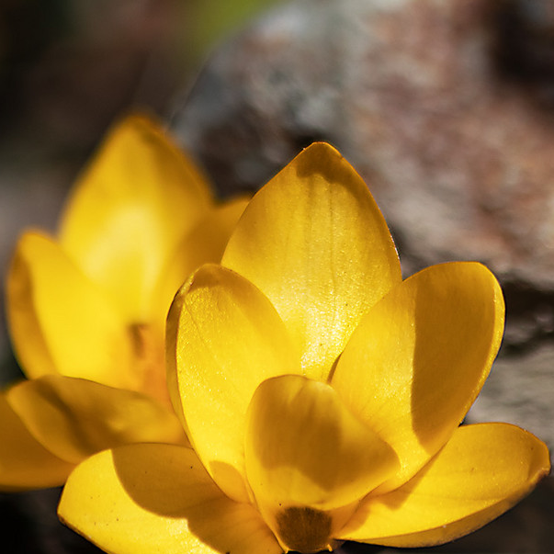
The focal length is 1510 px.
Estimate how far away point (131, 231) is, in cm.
18.7
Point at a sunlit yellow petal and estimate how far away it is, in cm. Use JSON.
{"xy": [222, 365], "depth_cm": 15.3}
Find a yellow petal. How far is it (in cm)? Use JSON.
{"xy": [318, 250], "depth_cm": 16.1}
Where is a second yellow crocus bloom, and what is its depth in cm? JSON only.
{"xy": [313, 398], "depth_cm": 14.2}
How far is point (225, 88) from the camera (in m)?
0.218
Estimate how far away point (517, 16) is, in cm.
22.1
